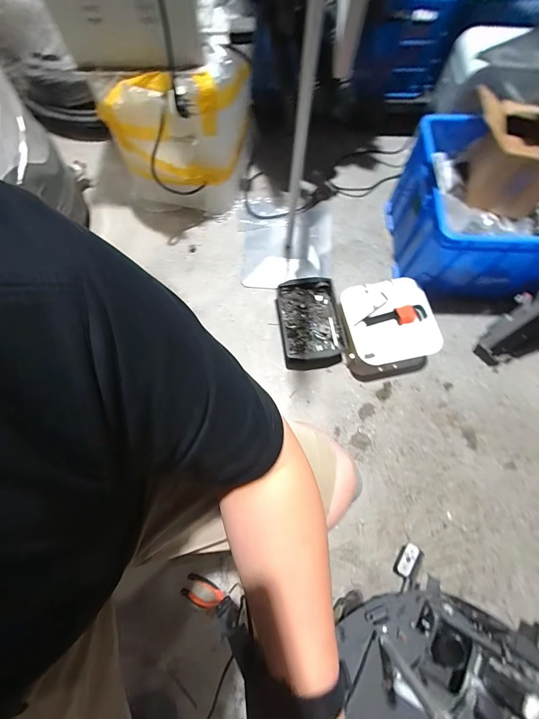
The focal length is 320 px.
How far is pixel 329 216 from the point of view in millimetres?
1137

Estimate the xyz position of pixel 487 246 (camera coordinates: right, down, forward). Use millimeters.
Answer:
(534, -278, 792)

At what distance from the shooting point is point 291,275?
3.381ft

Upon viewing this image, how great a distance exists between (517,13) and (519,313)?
85.3 cm

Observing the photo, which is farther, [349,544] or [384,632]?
[349,544]

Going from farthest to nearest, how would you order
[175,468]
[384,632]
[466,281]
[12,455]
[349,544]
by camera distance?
[466,281]
[349,544]
[384,632]
[175,468]
[12,455]

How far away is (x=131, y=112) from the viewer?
0.791m

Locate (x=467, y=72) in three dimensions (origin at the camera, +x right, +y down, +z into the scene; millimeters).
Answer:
(534, -775, 872)

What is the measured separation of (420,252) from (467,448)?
56.7cm

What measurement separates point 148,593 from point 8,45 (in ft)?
5.484

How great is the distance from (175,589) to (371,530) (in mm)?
517

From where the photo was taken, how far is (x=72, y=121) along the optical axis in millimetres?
1185

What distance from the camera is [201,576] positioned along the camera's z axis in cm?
79.6

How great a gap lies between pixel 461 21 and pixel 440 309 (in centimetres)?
82.1

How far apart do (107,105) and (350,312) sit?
78.9 centimetres

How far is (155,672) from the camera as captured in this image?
0.744 m

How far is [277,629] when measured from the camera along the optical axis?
274 millimetres

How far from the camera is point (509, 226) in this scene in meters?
0.844

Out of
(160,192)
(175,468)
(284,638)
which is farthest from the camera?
(160,192)

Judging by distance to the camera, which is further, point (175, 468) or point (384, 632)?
point (384, 632)

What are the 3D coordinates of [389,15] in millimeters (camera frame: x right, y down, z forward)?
(327, -938, 881)

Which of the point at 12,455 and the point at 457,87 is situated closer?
the point at 12,455

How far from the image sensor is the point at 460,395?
0.938 metres
